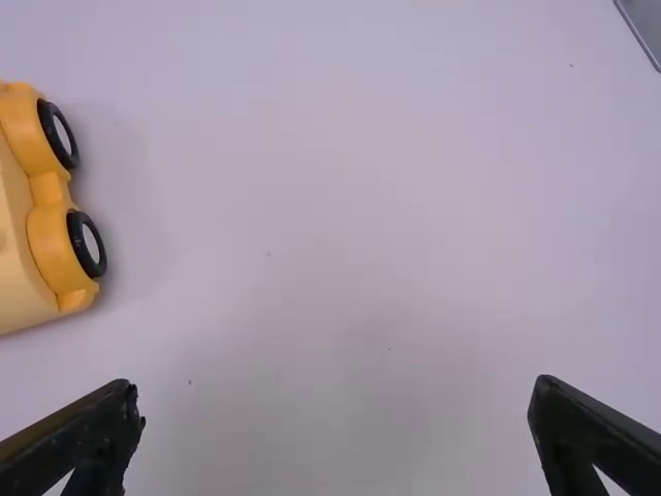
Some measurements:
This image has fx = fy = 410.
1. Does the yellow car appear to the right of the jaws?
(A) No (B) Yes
A
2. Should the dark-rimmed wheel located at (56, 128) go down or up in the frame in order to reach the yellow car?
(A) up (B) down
B
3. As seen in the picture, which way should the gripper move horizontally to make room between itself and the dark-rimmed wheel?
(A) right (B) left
A
